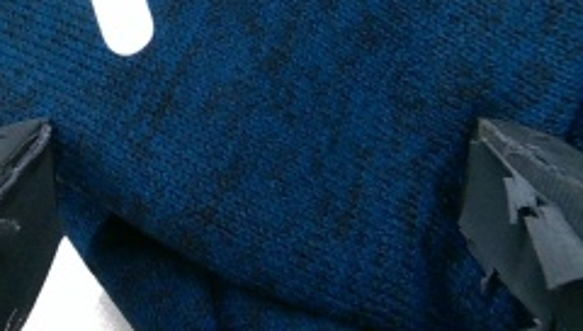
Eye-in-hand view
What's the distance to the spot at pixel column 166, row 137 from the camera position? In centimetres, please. Roughly 10.0 centimetres
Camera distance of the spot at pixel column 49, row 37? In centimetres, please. Roughly 10.4 centimetres
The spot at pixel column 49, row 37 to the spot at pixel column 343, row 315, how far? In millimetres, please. Roughly 80 millimetres
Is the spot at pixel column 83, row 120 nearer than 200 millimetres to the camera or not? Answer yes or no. Yes
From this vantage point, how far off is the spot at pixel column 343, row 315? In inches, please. Roughly 4.0 inches
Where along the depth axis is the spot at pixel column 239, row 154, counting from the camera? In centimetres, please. Roughly 10.2 centimetres
